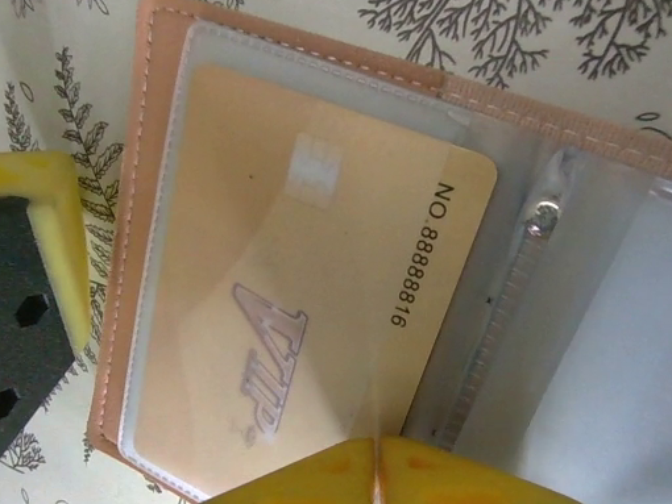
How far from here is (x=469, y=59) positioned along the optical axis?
3.17 inches

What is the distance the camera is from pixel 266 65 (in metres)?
0.094

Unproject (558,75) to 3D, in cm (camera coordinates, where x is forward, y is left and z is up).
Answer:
(7.6, -3.3, 2.7)

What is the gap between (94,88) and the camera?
0.115 meters

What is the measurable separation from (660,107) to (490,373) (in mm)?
49

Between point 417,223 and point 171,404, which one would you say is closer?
point 417,223

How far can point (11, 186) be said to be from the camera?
90 mm

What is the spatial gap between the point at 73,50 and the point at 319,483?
10.3 centimetres

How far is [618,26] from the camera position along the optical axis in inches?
2.80

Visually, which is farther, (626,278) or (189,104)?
(189,104)

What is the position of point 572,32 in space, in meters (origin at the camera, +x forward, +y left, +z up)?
(0.074, -0.035, 0.032)

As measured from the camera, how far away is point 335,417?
0.330 feet

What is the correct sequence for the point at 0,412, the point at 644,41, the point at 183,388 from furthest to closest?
the point at 183,388
the point at 0,412
the point at 644,41

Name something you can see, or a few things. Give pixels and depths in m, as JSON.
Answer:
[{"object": "card holder", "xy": [605, 345], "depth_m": 0.079}]

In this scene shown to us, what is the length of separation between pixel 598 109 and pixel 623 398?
0.150 ft

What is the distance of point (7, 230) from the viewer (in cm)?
8.1

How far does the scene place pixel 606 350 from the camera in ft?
0.259

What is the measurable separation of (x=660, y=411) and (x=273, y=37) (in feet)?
0.299
